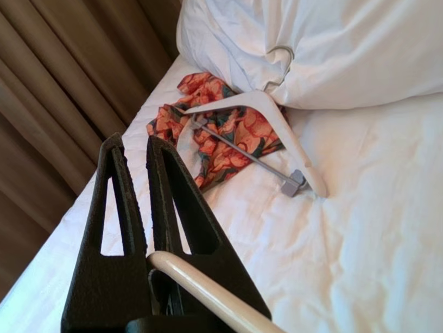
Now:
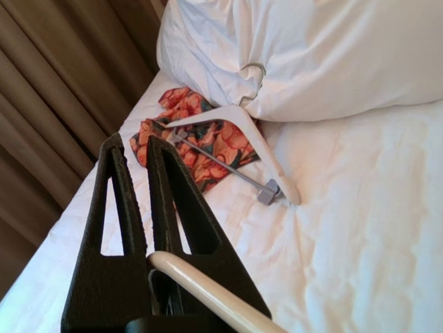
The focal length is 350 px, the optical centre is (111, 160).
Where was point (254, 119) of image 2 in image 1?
[279, 106]
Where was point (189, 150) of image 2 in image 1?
[208, 137]
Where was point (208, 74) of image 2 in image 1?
[231, 58]
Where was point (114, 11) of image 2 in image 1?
out of view
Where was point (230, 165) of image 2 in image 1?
[252, 154]
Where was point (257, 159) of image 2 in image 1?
[282, 148]
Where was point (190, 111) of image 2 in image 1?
[210, 97]
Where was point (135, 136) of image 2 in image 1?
[153, 122]
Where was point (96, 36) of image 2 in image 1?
[114, 20]
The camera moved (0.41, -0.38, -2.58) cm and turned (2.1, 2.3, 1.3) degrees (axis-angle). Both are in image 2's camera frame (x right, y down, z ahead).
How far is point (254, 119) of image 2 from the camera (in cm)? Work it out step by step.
In image 1: (279, 106)
Lens distortion: small
Corrected for the turn = (279, 106) rotated by (-2.1, -2.3, -1.3) degrees = (260, 116)
Shift in x = 260 - 254 = 6 px, too small to triangulate
Depth ≈ 78.1 cm
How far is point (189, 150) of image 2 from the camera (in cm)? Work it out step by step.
In image 1: (208, 137)
Lens distortion: small
Corrected for the turn = (208, 137) rotated by (-2.1, -2.3, -1.3) degrees = (192, 148)
Shift in x = 192 - 189 = 3 px, too small to triangulate
Depth ≈ 88.2 cm
